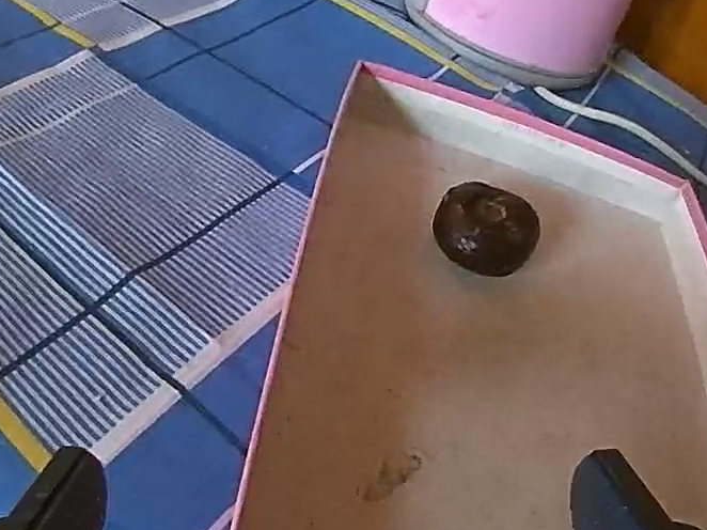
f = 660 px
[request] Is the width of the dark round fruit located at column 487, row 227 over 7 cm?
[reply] Nope.
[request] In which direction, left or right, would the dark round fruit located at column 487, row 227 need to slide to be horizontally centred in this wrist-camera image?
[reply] Left.
